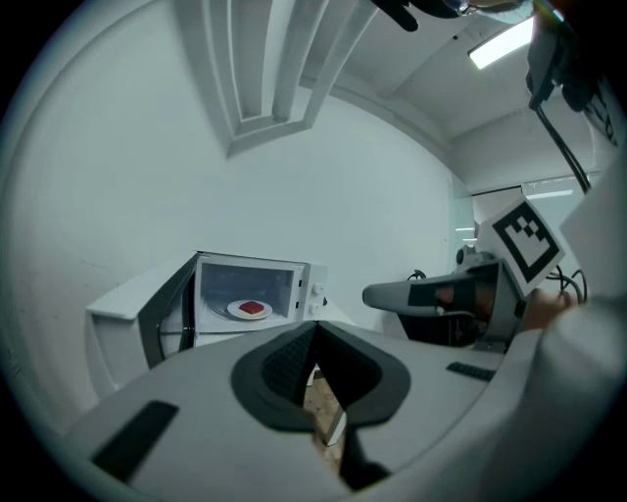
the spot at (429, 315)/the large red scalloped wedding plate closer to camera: large red scalloped wedding plate not found
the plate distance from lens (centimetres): 45
